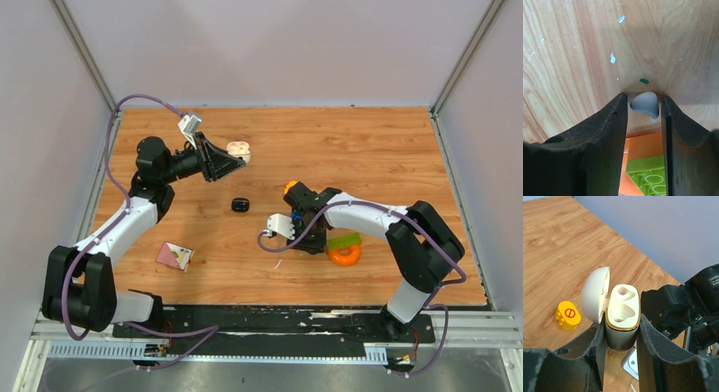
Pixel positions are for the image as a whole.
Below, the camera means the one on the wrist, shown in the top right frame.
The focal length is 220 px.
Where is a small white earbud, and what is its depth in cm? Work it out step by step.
Location: (643, 101)
Edge pixels: (636, 96), (658, 110)
Apparent size = sqrt((658 - 636)**2 + (110 - 96)**2) = 26 px
Physical size ~ 1.7 cm
Depth = focal length * physical size / apparent size = 220 * 1.7 / 26 = 14.4 cm
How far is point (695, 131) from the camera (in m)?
0.083
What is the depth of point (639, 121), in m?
0.166
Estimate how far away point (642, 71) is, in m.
0.136
